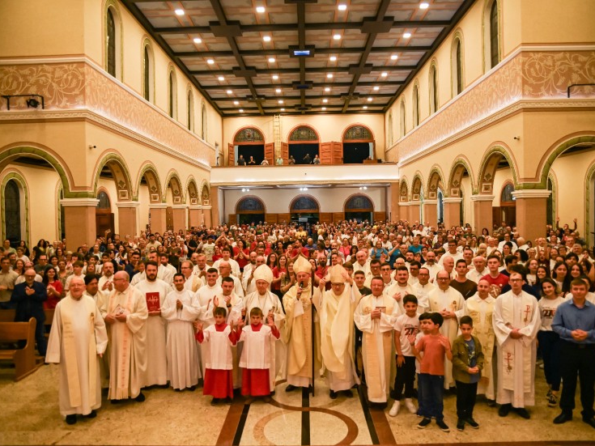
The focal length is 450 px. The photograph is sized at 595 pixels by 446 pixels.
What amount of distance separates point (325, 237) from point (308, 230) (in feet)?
20.9

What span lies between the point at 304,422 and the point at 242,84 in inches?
839

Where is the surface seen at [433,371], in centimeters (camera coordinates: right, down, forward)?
(155, 170, 508)

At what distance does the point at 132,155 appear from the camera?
48.8 ft

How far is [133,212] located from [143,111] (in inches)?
151

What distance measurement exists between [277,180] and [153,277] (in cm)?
2099

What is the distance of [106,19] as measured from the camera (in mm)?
13183

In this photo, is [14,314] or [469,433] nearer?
[469,433]

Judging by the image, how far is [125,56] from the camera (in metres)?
14.6

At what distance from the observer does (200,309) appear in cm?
633

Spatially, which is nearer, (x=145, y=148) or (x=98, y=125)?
(x=98, y=125)

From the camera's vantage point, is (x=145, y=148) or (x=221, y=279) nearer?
(x=221, y=279)

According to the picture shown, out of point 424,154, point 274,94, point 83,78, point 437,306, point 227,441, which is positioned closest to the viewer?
point 227,441

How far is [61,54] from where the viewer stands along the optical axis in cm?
1179

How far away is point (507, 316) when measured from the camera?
5.47m

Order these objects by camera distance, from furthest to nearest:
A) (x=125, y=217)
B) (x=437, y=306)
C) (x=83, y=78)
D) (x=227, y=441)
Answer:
1. (x=125, y=217)
2. (x=83, y=78)
3. (x=437, y=306)
4. (x=227, y=441)

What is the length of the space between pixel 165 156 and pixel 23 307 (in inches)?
454

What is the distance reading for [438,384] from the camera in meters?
5.15

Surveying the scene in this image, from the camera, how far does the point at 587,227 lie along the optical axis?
16.3m

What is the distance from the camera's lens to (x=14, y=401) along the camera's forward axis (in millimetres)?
6115

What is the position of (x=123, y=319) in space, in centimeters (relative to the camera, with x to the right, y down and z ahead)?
(-231, 128, 594)

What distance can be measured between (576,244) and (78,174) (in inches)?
463

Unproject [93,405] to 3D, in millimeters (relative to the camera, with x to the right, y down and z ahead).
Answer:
(-2538, 2267, 5570)
